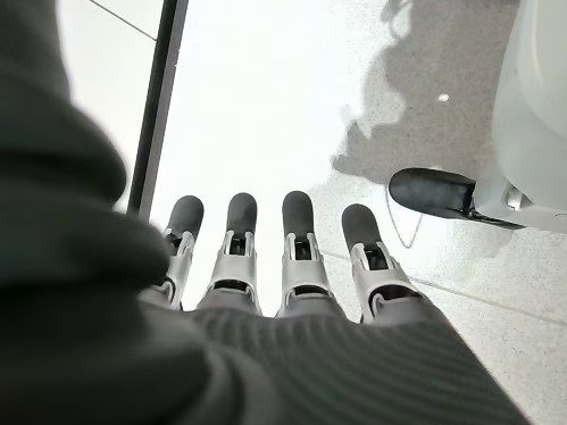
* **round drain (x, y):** No round drain in view
* **measured depth of point (436, 118):** 0.544 m
